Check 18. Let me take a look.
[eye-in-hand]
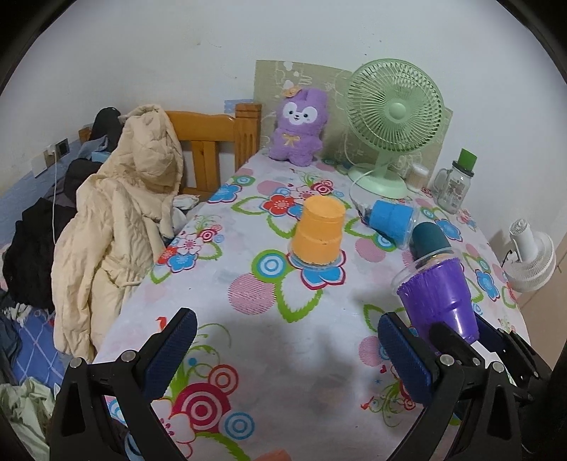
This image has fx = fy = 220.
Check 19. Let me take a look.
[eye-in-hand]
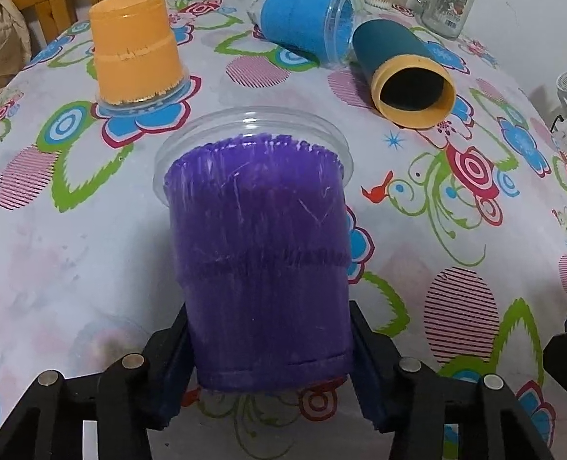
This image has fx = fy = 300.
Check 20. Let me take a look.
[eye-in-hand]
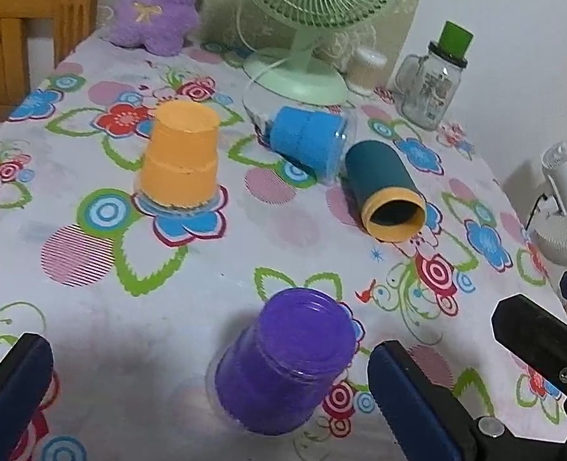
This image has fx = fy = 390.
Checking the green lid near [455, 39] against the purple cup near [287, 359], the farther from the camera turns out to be the green lid.
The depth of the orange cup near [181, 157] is 29 centimeters.
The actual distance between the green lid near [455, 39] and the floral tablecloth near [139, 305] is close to 59 centimeters.
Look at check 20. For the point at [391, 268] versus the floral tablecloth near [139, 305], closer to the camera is the floral tablecloth near [139, 305].
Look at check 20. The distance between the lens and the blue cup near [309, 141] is 39 centimeters.
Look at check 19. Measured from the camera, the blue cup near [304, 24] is 21 centimeters away.
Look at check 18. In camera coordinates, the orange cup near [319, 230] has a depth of 26 centimeters.
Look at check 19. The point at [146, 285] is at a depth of 13 centimeters.
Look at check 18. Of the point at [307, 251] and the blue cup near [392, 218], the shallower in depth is the point at [307, 251].
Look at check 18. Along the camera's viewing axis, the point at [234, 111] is 56 centimeters out.
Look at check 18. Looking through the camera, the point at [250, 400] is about 16 centimeters away.
